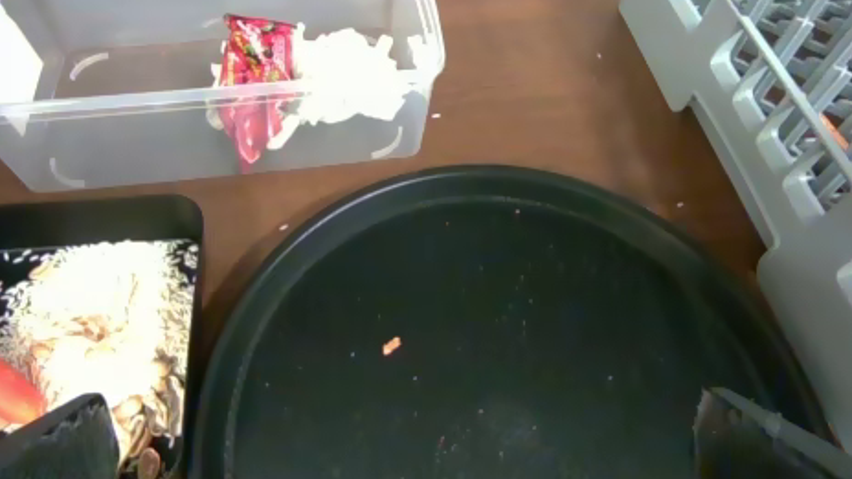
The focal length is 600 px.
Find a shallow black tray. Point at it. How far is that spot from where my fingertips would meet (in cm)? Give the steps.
Where the fingertips would meet: at (405, 423), depth ≈ 9.5 cm
Shallow black tray: at (504, 432), depth ≈ 35.0 cm
Ahead = object depth - fingertip depth = 35.0 - 9.5 = 25.5 cm
Right of the fingertips ≈ 5.6 cm
Down from the fingertips ≈ 9.5 cm
Distance = √(ahead² + right² + down²) = √(25.5² + 5.6² + 9.5²) = 27.8 cm
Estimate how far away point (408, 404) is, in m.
0.356
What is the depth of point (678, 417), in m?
0.359
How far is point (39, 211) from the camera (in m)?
0.384
